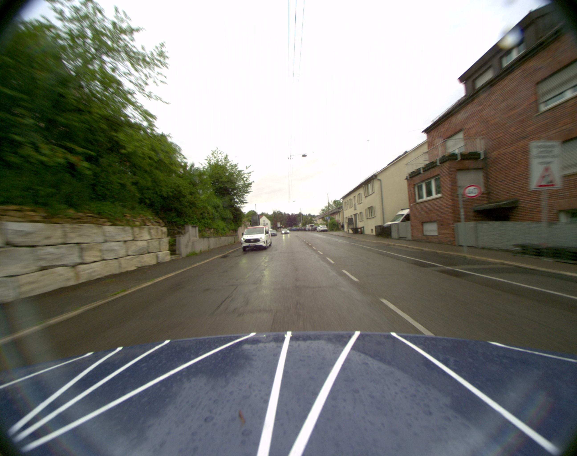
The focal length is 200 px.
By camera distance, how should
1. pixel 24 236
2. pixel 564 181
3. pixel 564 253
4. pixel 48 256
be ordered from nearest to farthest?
1. pixel 24 236
2. pixel 48 256
3. pixel 564 253
4. pixel 564 181

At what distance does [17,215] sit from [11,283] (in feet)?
6.83

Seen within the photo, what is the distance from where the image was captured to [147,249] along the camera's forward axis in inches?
392

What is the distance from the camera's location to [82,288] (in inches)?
259

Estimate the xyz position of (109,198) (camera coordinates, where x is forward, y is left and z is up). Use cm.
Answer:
(960, 851, 149)

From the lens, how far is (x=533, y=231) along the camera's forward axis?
7466 millimetres

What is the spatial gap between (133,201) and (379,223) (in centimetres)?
2085

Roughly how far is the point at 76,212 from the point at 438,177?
58.1 ft

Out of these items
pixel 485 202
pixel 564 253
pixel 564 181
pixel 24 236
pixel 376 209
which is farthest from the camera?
pixel 376 209

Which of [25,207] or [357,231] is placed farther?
[357,231]

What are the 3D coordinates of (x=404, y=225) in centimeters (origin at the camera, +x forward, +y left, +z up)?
(1601, -906, 36)

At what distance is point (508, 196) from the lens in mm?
10038

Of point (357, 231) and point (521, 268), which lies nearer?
point (521, 268)

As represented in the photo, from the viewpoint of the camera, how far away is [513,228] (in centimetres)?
813

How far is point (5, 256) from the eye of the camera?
5.06m

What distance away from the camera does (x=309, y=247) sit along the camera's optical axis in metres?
15.9

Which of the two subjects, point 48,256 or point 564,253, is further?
point 564,253

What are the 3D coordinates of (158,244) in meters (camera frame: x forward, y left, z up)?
(10.77, 6.99, -0.75)

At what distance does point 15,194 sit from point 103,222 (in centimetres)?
242

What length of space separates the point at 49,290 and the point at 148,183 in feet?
24.5

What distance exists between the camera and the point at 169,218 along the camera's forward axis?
16270mm

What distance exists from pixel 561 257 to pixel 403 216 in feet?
47.1

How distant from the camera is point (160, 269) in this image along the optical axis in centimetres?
968
